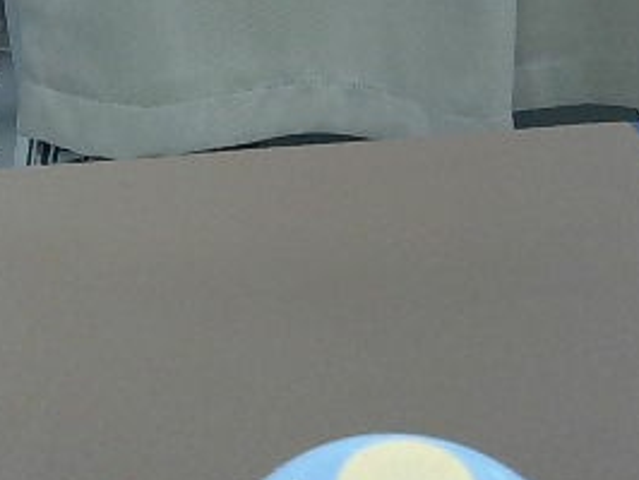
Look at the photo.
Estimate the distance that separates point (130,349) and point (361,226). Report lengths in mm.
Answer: 82
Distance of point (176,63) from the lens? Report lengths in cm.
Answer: 93.5
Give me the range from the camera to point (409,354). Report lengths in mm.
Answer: 267
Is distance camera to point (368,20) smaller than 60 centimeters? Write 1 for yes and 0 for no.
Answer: 0
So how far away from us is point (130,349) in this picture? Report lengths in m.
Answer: 0.268
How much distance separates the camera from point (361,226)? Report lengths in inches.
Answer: 12.5
